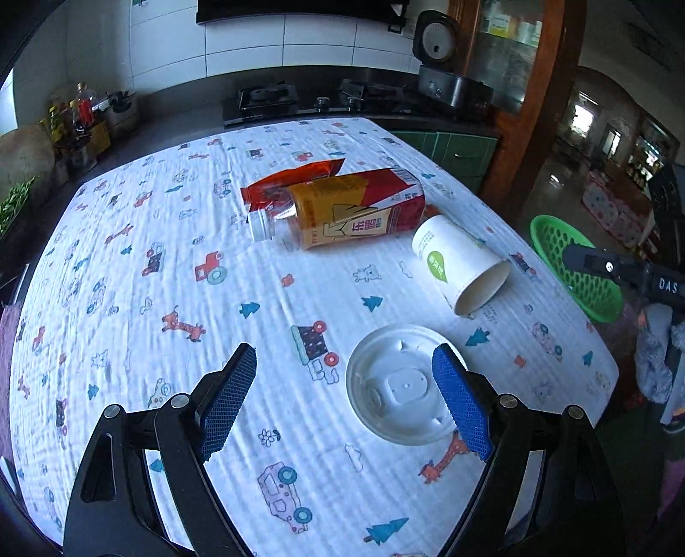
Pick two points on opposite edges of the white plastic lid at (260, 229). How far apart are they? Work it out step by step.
Physical span ≈ 2.9 cm
Edge pixels: (256, 210), (263, 240)
Span in the image = √((263 - 256)² + (240 - 210)²) = 31 px
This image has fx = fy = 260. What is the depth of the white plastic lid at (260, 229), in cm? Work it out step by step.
Depth = focal length · physical span / span in the image = 260 · 2.9 / 31 = 24.3 cm
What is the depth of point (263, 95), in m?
0.694
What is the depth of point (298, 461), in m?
0.144
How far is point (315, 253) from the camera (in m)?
0.268
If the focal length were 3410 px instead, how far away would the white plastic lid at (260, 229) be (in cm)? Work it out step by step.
Depth = focal length · physical span / span in the image = 3410 · 2.9 / 31 = 319.0 cm
